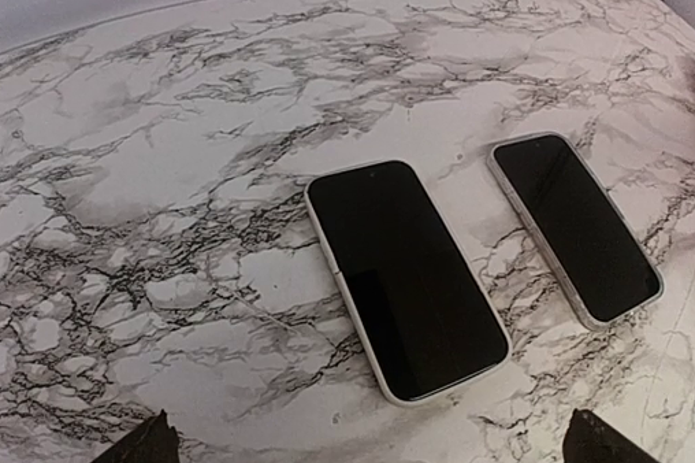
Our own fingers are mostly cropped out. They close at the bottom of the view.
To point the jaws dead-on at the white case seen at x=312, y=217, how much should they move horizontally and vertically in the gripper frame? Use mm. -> Move the gripper 33 millimetres to the left and 33 millimetres down.
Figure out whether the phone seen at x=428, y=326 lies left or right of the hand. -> Easy: right.
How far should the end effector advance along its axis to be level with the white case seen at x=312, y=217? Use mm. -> The white case seen at x=312, y=217: 186 millimetres.
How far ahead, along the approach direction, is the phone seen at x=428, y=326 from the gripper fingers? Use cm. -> Close to 12.9 centimetres.
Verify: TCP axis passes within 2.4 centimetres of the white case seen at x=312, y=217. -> No.
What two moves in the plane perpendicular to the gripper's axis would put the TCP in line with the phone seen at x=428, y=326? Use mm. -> To center the phone seen at x=428, y=326 on the tool axis, the gripper moves 32 millimetres to the right and 71 millimetres down.
